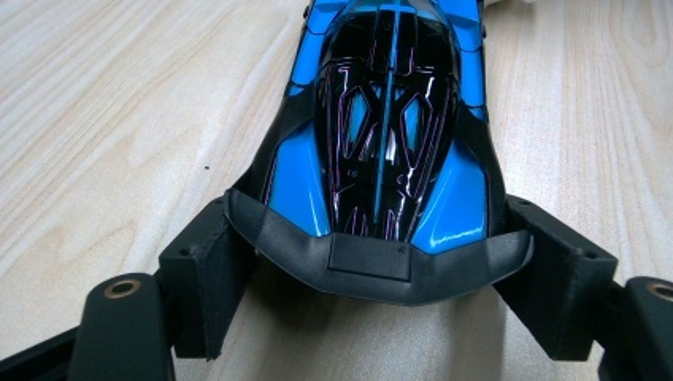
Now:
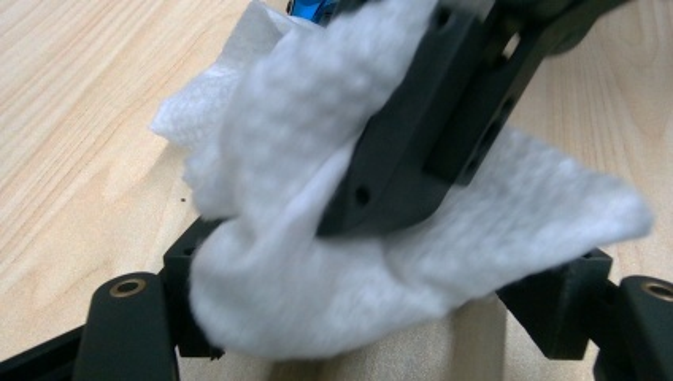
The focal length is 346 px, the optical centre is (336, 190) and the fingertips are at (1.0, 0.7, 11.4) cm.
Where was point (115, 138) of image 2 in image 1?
[140, 107]
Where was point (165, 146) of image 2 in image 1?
[190, 117]
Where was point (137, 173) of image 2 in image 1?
[162, 141]
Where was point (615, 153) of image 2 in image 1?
[626, 144]
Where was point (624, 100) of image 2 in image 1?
[636, 96]
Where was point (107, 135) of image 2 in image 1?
[132, 103]
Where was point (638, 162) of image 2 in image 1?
[649, 154]
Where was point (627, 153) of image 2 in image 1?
[639, 145]
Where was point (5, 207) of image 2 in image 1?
[31, 166]
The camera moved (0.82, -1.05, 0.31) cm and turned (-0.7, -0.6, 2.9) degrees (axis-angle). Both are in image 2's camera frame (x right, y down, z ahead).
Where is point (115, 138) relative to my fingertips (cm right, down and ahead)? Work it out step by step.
Same point in image 1: (140, 107)
Lens distortion: small
Without the rotation = (140, 107) rotated by (0.7, 0.6, -2.9) degrees = (140, 113)
Disparity in x = 140 − 115 = 25 px
Pixels from centre = 140 − 336 = -196 px
Depth = (focal length × move right − pixels from centre × move ahead) ÷ disparity = (346 × 0.82 − (-196) × 0.31) ÷ 25 = (283.72 − (-60.76)) ÷ 25 = 344.48 ÷ 25 = 13.8 cm
Right of the camera = (x − centre x) × depth ÷ focal length = (115 − 336) × 13.8 ÷ 346 = -8.8 cm
Down from the camera = (y − centre y) × depth ÷ focal length = (138 − 190) × 13.8 ÷ 346 = -2.1 cm
Offset = (right, down, depth) − fingertips = (-8.8, -2.1, 13.8) − (1.0, 0.7, 11.4) = (-9.8, -2.8, 2.4) cm
Would closing now pinch that exact spot? no
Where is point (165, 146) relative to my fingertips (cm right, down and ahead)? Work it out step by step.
Same point in image 1: (190, 117)
Lens distortion: small
Without the rotation = (190, 117) rotated by (0.7, 0.6, -2.9) degrees = (190, 120)
Disparity in y = 120 − 146 = -26 px
Pixels from centre = 120 − 190 = -70 px
Depth = (focal length × move down − pixels from centre × move ahead) ÷ disparity = (346 × (-1.05) − (-70) × 0.31) ÷ (-26) = (-363.3 − (-21.7)) ÷ (-26) = -341.6 ÷ (-26) = 13.1 cm
Right of the camera = (x − centre x) × depth ÷ focal length = (165 − 336) × 13.1 ÷ 346 = -6.5 cm
Down from the camera = (y − centre y) × depth ÷ focal length = (146 − 190) × 13.1 ÷ 346 = -1.7 cm
Offset = (right, down, depth) − fingertips = (-6.5, -1.7, 13.1) − (1.0, 0.7, 11.4) = (-7.5, -2.4, 1.7) cm
Would closing now pinch that exact spot? no
